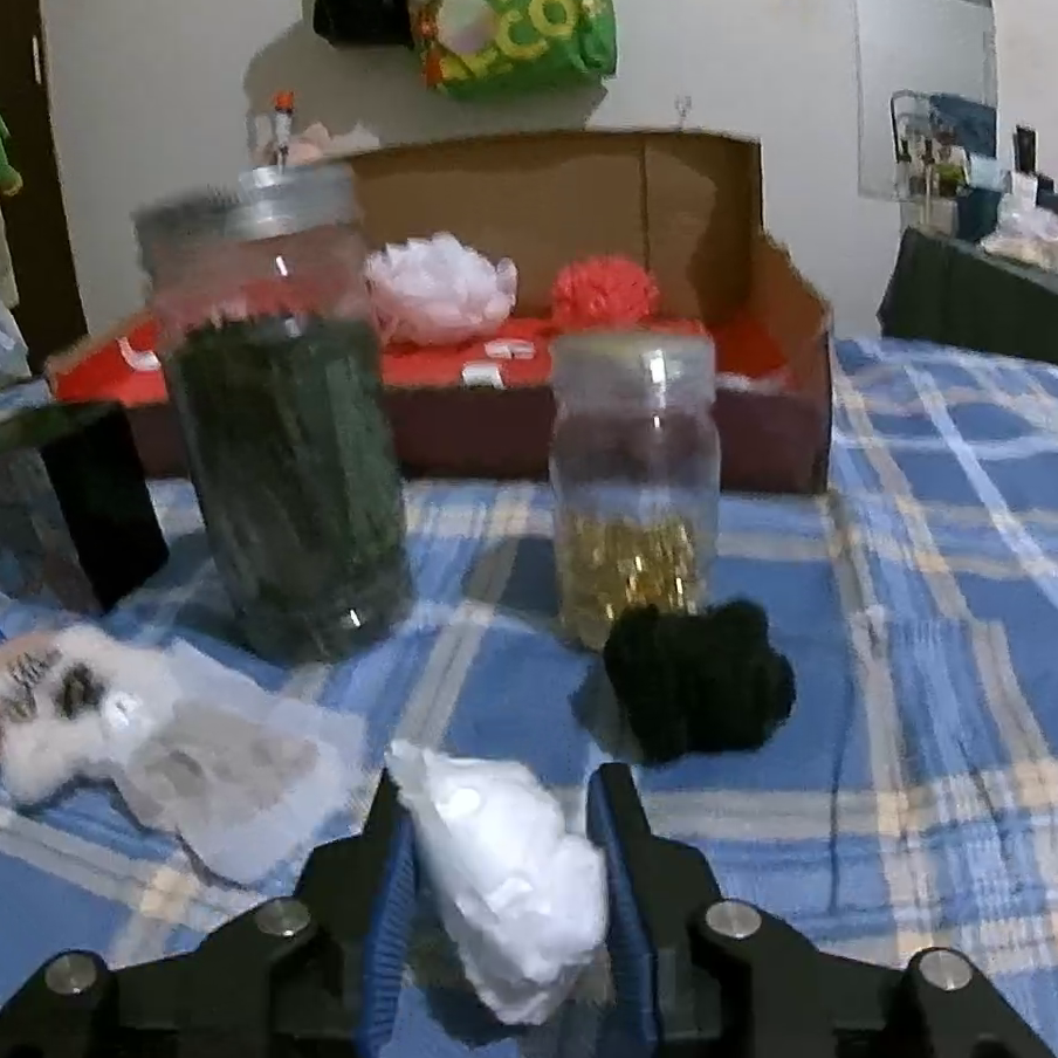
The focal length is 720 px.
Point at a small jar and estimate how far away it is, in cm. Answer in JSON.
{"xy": [633, 464], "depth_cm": 16.4}
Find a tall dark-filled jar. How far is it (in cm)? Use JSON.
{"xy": [256, 268], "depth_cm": 13.7}
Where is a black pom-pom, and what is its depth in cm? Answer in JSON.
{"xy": [706, 680], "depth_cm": 14.7}
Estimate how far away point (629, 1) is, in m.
0.928
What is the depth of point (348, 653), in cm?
19.6
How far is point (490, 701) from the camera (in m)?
0.177
